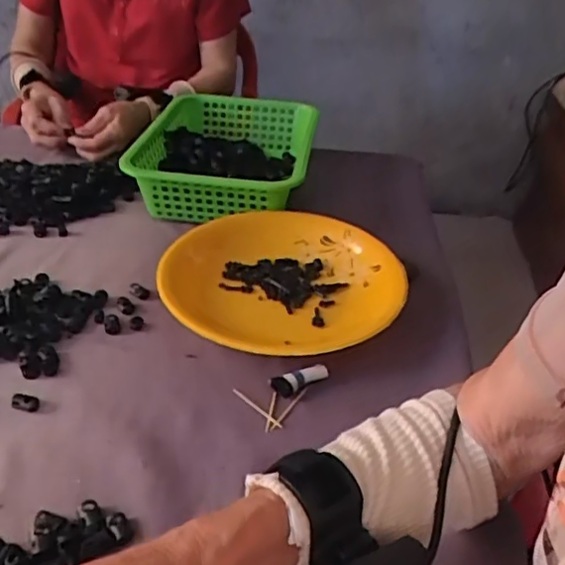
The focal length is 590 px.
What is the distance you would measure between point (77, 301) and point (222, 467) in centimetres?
24.9

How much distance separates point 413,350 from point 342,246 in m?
0.158

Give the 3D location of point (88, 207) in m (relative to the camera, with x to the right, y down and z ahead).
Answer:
(-0.252, -0.097, 0.768)

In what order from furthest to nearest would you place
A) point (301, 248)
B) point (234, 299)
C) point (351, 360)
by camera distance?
1. point (301, 248)
2. point (234, 299)
3. point (351, 360)

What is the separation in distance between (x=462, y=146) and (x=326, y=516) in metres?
1.576

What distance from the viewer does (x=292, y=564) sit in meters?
0.290

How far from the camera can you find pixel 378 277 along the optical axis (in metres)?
0.627

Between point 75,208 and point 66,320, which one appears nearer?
point 66,320

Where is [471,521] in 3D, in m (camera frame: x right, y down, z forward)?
(0.115, 0.145, 0.359)

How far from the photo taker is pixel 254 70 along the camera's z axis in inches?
50.69

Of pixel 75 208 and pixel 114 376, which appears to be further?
pixel 75 208

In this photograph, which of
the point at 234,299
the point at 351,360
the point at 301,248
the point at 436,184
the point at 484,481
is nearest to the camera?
the point at 484,481

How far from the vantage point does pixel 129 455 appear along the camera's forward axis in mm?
447

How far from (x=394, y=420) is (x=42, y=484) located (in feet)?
0.832

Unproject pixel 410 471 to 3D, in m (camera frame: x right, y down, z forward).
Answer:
(0.072, 0.106, 0.333)

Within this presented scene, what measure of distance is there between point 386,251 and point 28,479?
16.01 inches

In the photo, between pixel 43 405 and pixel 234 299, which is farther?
pixel 234 299

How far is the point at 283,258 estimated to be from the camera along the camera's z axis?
2.230 ft

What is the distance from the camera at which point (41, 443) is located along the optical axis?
0.451 m

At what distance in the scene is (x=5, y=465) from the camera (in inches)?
17.04

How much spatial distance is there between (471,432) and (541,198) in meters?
1.622

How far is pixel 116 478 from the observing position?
432mm

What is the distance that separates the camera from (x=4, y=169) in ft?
2.555
